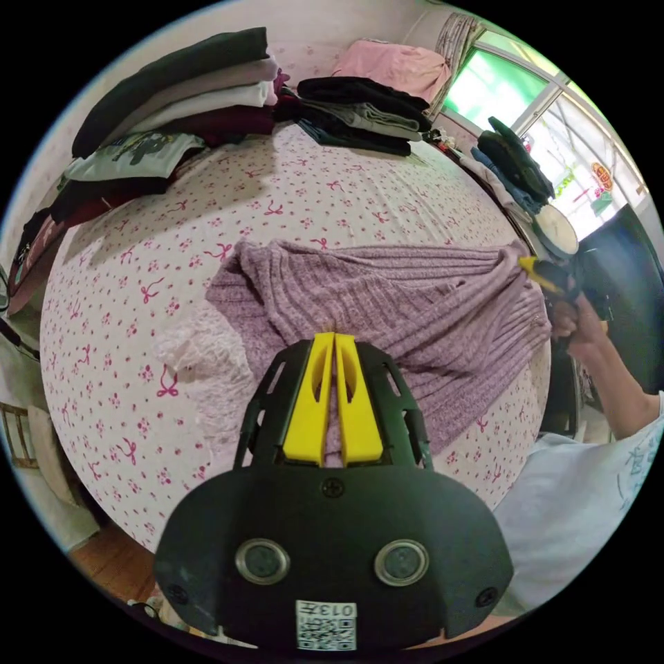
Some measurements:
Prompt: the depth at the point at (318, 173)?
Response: 23.6 centimetres

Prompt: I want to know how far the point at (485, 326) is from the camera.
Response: 19.7 centimetres

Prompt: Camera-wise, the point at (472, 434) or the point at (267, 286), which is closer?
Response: The point at (267, 286)

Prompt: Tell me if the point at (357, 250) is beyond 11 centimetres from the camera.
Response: Yes

